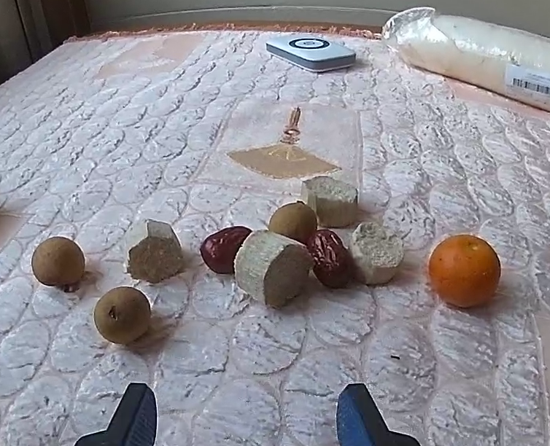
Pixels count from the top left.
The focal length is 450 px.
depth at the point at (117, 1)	30 inches.
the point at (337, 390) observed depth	6 inches.
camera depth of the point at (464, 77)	16 inches.
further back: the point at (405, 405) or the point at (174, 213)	The point at (174, 213).
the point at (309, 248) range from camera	8 inches.
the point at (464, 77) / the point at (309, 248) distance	12 inches.
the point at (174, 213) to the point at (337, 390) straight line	6 inches.
